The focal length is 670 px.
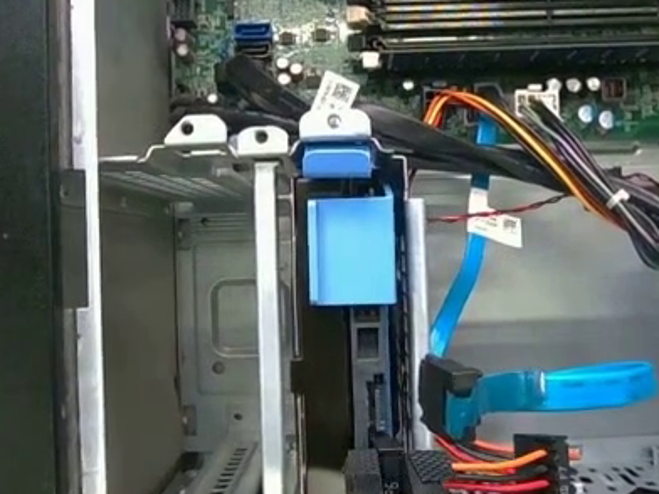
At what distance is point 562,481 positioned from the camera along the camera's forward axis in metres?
0.170

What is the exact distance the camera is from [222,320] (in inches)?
12.56

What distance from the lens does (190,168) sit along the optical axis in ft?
0.637

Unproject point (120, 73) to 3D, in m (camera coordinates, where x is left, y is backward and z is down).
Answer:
(0.070, -0.225, -0.059)

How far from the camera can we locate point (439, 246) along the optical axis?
31.3 cm

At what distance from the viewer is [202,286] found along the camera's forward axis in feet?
1.046

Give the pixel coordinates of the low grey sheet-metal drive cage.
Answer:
(217,320)

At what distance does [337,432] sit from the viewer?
168 millimetres

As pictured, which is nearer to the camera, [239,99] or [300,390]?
[300,390]

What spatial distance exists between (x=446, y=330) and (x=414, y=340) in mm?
81

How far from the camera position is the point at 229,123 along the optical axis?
256 mm

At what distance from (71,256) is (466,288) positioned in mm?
146

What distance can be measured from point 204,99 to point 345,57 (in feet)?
0.217

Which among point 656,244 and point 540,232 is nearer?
point 656,244

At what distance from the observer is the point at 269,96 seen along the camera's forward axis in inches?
9.62

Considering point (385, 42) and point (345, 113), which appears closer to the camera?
point (345, 113)

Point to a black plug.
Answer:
(397,479)

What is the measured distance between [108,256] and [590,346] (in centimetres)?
22.2

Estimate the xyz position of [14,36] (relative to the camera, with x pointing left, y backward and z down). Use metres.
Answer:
(0.070, -0.147, -0.047)
